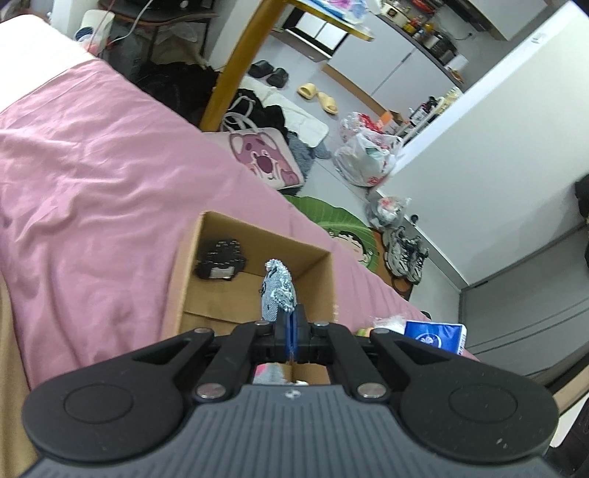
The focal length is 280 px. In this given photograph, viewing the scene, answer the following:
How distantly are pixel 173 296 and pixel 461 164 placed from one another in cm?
127.3

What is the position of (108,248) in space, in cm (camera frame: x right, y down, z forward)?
(-21.0, 0.3, 26.2)

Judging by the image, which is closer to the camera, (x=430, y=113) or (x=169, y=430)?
(x=169, y=430)

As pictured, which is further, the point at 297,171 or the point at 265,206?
the point at 297,171

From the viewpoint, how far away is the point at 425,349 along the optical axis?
79 millimetres

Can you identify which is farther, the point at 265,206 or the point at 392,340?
the point at 265,206

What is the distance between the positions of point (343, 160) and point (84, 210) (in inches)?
48.20

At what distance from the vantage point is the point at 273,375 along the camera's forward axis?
23.3 centimetres

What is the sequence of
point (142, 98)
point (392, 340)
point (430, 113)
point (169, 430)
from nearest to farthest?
1. point (169, 430)
2. point (392, 340)
3. point (142, 98)
4. point (430, 113)

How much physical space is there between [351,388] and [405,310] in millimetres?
444

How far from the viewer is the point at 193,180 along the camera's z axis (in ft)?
1.16

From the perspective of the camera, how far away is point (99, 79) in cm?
32.7

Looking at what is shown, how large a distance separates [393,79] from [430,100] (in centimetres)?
85.5

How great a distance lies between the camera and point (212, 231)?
270 millimetres

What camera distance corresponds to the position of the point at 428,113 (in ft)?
3.94

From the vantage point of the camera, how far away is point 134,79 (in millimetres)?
779

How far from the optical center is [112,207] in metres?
0.28

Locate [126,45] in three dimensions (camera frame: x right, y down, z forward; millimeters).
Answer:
(-621, -755, 672)

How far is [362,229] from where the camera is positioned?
1227 mm

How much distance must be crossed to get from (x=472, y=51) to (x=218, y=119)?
2307mm

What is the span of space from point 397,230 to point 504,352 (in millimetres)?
843

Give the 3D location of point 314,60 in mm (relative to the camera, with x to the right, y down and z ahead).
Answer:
(207, -1682, 2059)

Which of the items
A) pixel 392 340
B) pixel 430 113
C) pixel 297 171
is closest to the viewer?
pixel 392 340
